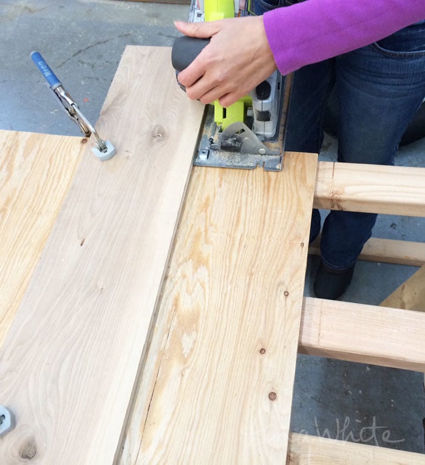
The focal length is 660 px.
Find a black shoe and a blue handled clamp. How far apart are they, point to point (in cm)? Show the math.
Black shoe: pixel (331, 281), depth ~ 159.1 cm
Blue handled clamp: pixel (72, 108), depth ~ 102.6 cm
Offset across the image ~ 59.0 cm
Depth offset = 159.1 - 102.6 = 56.5 cm
Straight-line distance = sqrt(offset across the image**2 + depth offset**2) = sqrt(59.0**2 + 56.5**2) = 81.7 cm
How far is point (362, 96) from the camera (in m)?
1.126
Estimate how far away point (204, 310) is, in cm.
93.2
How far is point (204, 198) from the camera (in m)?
1.035
